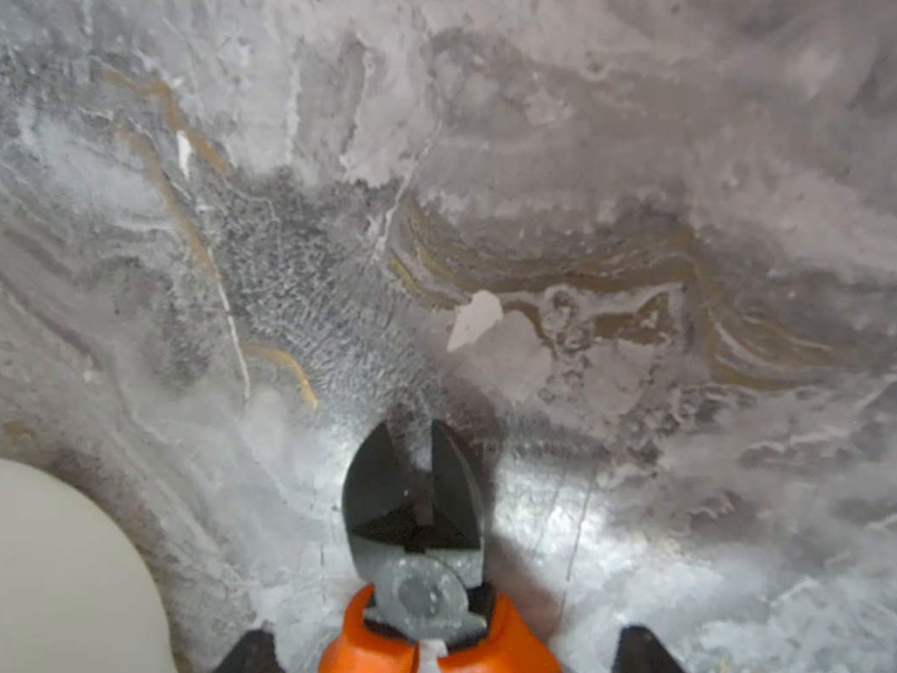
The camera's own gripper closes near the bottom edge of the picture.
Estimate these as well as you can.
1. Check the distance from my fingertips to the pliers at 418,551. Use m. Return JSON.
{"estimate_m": 0.02}
